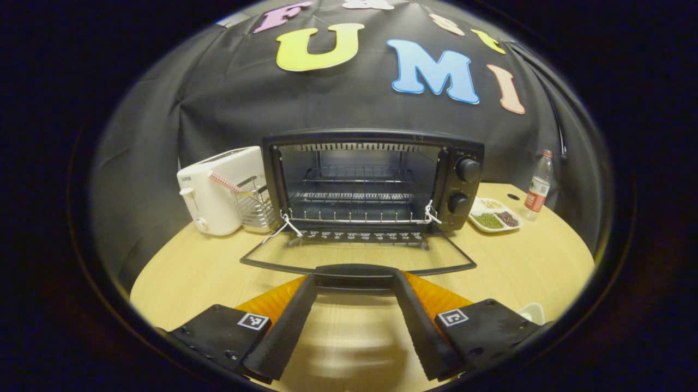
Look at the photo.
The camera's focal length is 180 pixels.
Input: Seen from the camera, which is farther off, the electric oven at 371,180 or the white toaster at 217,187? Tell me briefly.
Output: Farther: the electric oven
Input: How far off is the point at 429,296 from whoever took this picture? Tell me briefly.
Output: The camera is 0.09 meters from the point at 429,296.
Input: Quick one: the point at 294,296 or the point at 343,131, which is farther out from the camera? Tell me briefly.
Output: It's the point at 343,131.
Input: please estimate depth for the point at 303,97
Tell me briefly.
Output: 0.47 meters or so.
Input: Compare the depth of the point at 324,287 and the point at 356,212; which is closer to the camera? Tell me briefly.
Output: The point at 324,287 is in front.
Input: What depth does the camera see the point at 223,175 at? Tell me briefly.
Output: Approximately 0.28 meters.
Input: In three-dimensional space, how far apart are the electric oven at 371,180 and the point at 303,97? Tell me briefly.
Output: approx 0.39 meters
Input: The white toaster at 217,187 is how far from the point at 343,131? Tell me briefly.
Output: Roughly 0.26 meters in a straight line.
